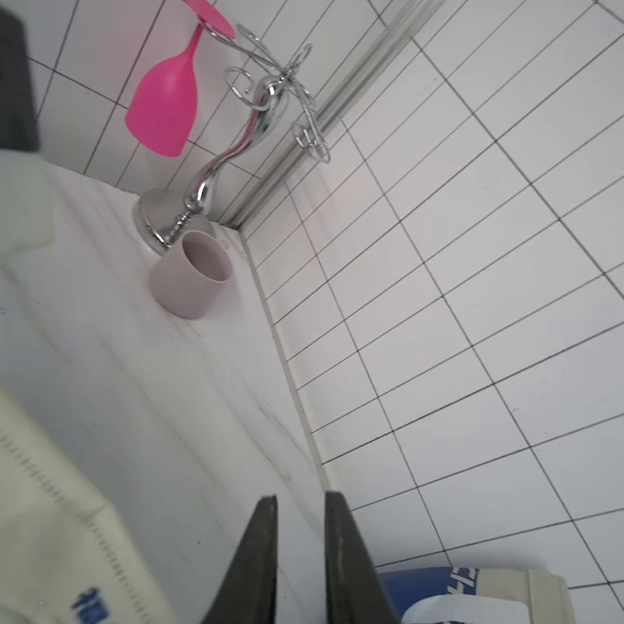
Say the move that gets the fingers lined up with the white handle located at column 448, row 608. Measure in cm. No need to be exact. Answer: right: 16, then down: 34
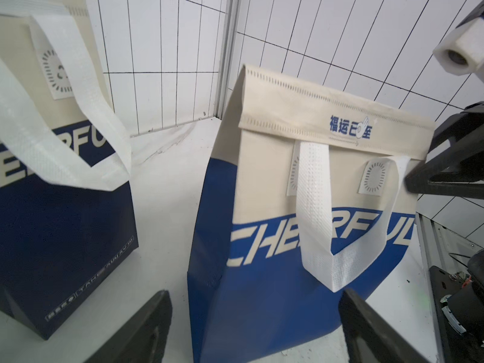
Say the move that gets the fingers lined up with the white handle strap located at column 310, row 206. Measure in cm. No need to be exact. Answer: right: 4, then up: 2
